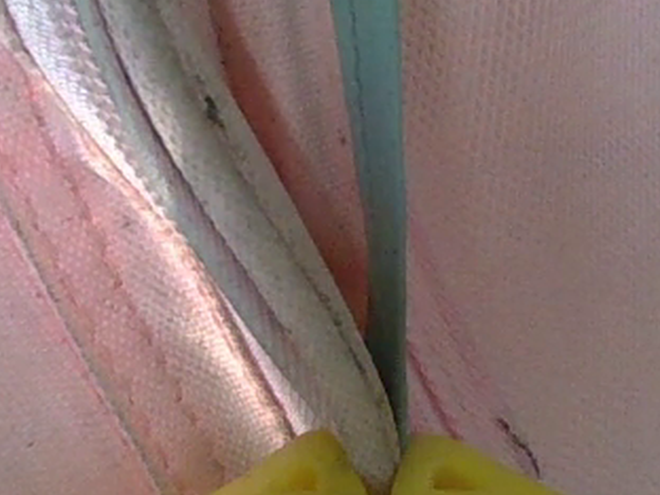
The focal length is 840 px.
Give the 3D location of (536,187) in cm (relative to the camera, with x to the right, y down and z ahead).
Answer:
(3.6, -1.0, 14.3)

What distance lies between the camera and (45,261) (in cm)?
10.8

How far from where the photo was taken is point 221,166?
89 mm

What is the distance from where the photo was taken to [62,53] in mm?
89

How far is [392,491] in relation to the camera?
80 mm

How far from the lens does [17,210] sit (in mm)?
108

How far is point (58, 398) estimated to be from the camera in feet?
0.356

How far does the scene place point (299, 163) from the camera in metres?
0.113

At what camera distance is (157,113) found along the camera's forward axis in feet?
0.291

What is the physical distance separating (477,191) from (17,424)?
0.251ft

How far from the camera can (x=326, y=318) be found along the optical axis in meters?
0.091

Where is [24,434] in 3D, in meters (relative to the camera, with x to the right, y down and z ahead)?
(-0.038, 0.023, 0.107)

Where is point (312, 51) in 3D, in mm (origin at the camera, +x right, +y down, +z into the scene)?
(-2, -27, 116)
